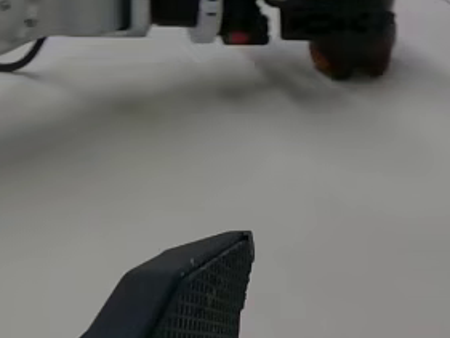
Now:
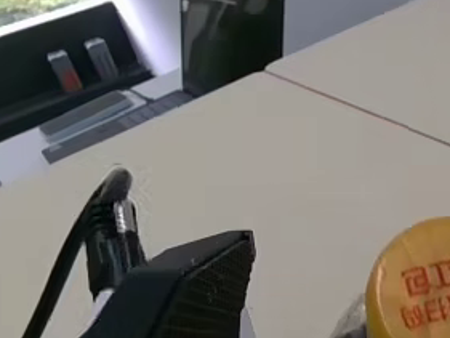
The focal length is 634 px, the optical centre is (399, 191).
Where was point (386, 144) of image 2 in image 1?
[439, 14]
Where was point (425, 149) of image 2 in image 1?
out of view
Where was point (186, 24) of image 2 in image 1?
out of view
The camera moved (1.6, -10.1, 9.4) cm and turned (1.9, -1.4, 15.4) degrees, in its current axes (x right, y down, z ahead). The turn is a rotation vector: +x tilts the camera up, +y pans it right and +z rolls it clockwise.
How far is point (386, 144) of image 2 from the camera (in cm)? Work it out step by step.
In image 1: (439, 14)
Lens distortion: small
With the camera's turn undone = (439, 14) rotated by (-1.9, 1.4, -15.4) degrees = (409, 30)
Parallax in y = 30 − 144 = -114 px
Pixels from centre = 30 − 191 = -161 px
Depth = (focal length × move down − pixels from centre × move ahead) / parallax = (634 × (-10.1) − (-161) × 9.4) / (-114) = (-6403.4 − (-1513.4)) / (-114) = -4890 / (-114) = 42.9 cm
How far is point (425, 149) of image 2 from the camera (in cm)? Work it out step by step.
In image 1: out of view, so can't triangulate
Depth ≈ 41.4 cm
